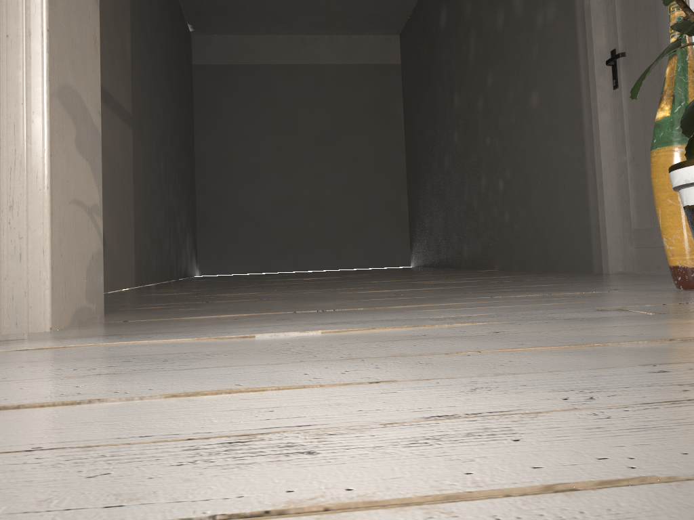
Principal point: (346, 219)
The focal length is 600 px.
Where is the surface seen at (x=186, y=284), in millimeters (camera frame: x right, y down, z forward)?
(-1161, 469, 4326)

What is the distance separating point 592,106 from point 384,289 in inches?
65.1

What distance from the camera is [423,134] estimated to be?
669 cm

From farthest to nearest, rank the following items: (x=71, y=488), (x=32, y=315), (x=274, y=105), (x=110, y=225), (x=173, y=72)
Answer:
1. (x=274, y=105)
2. (x=173, y=72)
3. (x=110, y=225)
4. (x=32, y=315)
5. (x=71, y=488)

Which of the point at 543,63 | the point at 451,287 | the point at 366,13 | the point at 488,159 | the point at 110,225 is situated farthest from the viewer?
the point at 366,13

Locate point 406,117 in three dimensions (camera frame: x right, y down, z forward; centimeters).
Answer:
(74, -128, 753)

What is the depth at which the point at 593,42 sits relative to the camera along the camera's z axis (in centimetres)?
322

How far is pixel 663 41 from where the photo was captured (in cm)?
277

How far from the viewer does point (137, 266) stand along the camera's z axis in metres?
4.13

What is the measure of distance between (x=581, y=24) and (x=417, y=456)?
3.37m

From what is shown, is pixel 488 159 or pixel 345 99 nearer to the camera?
pixel 488 159

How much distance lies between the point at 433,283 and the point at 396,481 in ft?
8.44

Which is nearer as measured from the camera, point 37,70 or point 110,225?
point 37,70

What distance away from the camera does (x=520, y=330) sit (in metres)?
1.03

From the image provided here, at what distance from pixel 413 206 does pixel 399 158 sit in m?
0.75

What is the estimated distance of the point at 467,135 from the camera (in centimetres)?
521

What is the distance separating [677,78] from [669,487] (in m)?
1.73

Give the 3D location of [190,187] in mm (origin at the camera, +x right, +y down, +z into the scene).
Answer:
(-1802, -368, 6916)

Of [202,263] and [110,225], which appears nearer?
[110,225]

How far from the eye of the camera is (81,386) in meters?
0.70

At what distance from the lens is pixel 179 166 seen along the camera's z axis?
6164 mm

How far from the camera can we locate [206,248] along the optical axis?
7305mm

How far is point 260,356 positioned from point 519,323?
52cm
